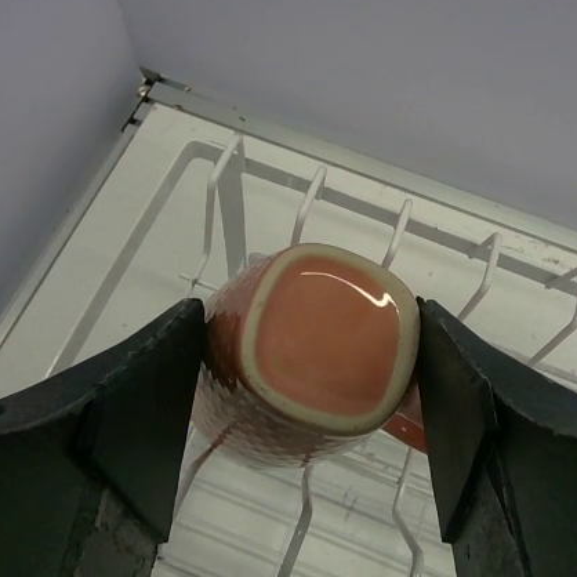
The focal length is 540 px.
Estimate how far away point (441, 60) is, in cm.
42.7
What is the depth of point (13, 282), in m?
0.468
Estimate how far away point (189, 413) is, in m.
0.126
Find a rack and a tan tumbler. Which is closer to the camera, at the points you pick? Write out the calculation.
Rack: pixel (552, 301), depth ≈ 50.1 cm
Tan tumbler: pixel (314, 329), depth ≈ 12.8 cm
Depths: 12.8 < 50.1
Closer: tan tumbler
